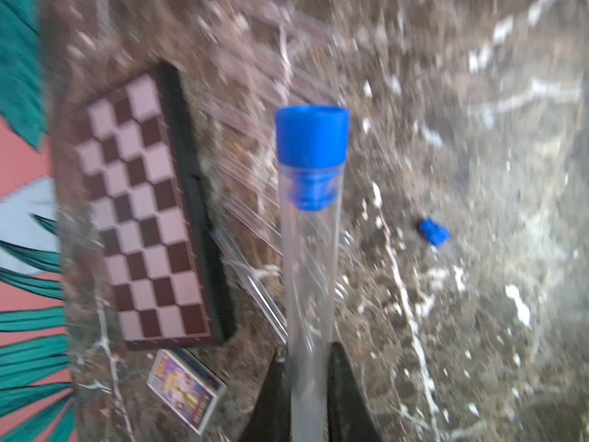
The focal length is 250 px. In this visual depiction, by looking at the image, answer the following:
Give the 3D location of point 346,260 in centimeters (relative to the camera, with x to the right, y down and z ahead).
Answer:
(5.0, 3.5, 23.3)

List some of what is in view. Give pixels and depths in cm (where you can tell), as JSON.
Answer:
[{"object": "blue stopper", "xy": [312, 137]}, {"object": "clear test tube", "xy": [311, 267]}, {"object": "small printed card box", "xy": [186, 390], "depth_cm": 29.9}]

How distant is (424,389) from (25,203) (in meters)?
0.56

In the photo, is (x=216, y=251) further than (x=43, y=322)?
No

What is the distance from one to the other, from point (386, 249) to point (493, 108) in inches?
5.16

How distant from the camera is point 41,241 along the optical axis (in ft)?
1.32

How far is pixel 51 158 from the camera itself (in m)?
0.37

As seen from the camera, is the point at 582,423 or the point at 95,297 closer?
the point at 582,423

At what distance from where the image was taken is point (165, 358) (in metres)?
0.31

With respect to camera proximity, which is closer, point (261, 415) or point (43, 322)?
point (261, 415)

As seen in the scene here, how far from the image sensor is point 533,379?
0.625 ft

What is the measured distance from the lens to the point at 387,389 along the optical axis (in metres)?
0.23

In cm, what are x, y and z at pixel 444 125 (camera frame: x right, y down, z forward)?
(12.1, -7.2, 19.3)

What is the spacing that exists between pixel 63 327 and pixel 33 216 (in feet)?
0.58

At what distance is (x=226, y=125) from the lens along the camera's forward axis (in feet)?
0.86

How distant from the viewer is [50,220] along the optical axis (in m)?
0.41

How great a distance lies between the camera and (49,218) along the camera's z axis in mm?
410

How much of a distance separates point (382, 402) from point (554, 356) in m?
0.14
